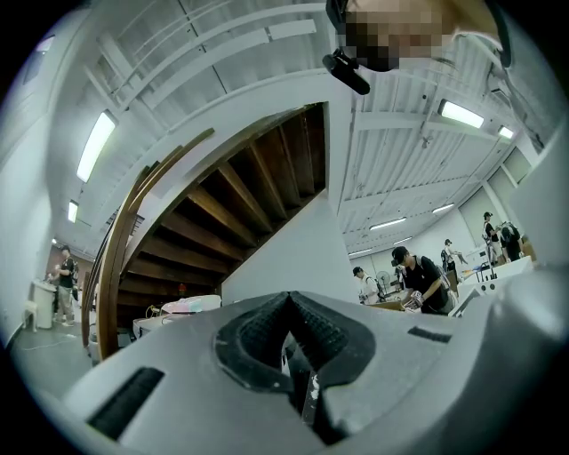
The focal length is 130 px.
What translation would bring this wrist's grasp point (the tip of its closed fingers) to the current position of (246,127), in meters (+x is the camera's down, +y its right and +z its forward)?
(-0.819, -0.310, 0.768)

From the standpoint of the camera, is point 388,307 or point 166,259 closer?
point 388,307

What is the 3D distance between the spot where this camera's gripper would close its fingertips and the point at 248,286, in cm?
180.4

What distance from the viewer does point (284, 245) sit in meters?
1.769

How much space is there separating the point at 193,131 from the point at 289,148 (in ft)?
2.932

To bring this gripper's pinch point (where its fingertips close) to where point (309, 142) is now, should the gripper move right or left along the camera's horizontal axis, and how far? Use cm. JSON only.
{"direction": "right", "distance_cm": 25.7}

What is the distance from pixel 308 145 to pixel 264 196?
68.5 centimetres

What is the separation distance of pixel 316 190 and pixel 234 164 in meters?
1.338

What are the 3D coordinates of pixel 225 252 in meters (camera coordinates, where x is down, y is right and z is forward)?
(0.296, -0.671, 1.402)

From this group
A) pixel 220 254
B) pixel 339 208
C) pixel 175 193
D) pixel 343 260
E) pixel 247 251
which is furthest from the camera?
pixel 339 208

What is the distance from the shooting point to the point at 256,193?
1.305m

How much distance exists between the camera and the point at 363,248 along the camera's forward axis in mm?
4608

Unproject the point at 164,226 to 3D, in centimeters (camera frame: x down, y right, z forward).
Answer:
(-0.1, -83.7, 74.5)

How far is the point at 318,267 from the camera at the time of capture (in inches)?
63.38

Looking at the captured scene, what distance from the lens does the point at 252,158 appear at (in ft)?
3.091

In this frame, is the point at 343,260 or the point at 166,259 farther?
the point at 343,260

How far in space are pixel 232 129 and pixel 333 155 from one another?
1.035m

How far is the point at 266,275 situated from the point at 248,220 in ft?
2.444

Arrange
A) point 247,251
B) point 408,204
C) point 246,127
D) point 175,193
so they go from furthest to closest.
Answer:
point 408,204 → point 247,251 → point 246,127 → point 175,193

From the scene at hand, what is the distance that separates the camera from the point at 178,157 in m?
0.866

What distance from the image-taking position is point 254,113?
849 millimetres

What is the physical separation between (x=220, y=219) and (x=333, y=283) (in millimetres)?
1446

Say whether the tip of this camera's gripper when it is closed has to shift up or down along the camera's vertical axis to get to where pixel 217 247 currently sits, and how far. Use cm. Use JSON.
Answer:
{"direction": "down", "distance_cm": 16.6}

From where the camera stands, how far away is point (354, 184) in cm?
214.3

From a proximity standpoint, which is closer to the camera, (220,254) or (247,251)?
(220,254)

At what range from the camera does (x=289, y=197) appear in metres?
1.680

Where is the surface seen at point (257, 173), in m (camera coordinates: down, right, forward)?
(-0.447, -0.240, 1.080)
